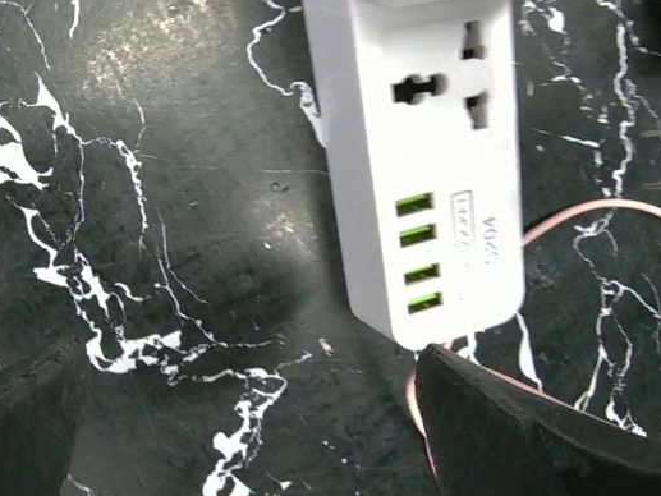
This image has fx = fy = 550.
### how much do we shift the wrist sideways to center the fingers on the white power strip at column 411, row 36
(a) 1.7 inches to the right
(b) 1.7 inches to the left
(a)

### Project the fingertip-to-white power strip at column 411, row 36 vector onto the approach axis: how long is it?
(a) 4.6 inches
(b) 2.5 inches
(b)

